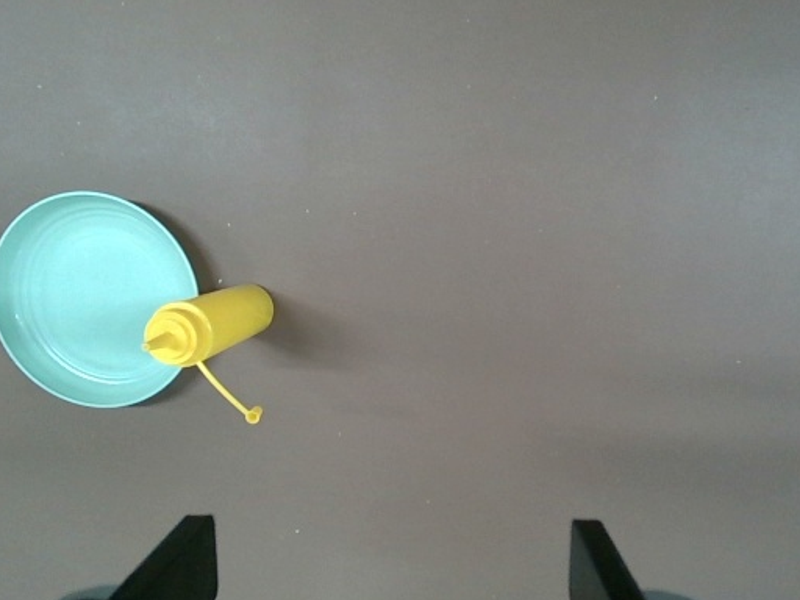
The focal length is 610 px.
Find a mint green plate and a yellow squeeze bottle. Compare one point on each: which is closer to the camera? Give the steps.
Mint green plate: pixel (85, 263), depth ≈ 55.8 cm
Yellow squeeze bottle: pixel (189, 332), depth ≈ 40.5 cm
Comparison: 40.5 < 55.8
Closer to the camera: yellow squeeze bottle
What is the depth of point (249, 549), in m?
0.601
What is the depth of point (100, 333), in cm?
56.9
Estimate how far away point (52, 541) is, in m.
0.615
